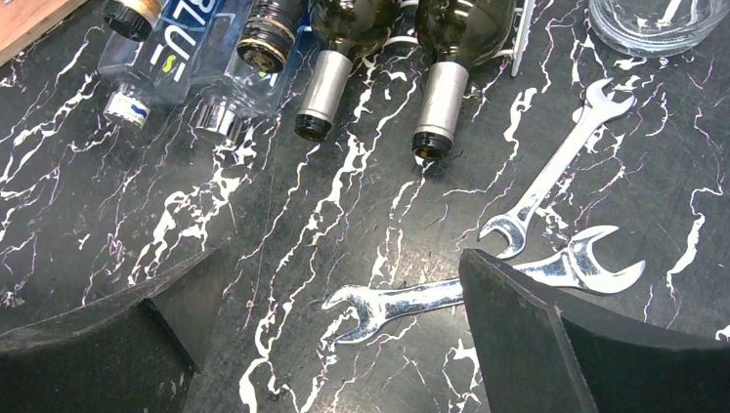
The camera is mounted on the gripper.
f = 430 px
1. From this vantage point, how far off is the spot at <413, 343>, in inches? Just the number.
12.2
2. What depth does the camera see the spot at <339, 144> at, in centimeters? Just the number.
37.0
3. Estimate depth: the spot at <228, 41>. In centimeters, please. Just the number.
33.2
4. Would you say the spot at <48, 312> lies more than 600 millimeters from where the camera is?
No.
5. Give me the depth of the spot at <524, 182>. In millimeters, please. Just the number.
332
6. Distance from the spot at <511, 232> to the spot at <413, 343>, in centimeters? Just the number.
10.9
